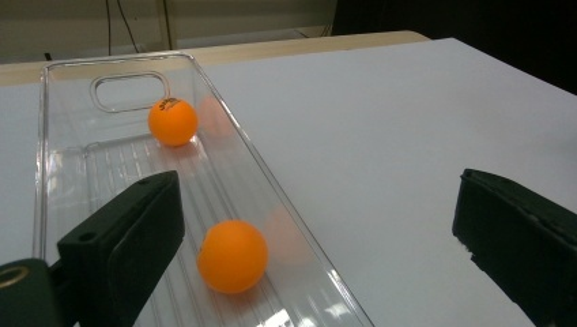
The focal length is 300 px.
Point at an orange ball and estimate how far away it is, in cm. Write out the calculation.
Position in the image: (173, 119)
Edge pixels: (149, 121), (198, 121)
Apparent span = 198 - 149 = 49 px
Actual span: about 3.8 cm
Distance from the camera = focal length * actual span / apparent span = 300 * 3.8 / 49 = 23.3 cm
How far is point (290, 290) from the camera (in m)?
0.183
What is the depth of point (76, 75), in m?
0.210
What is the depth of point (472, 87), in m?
0.450
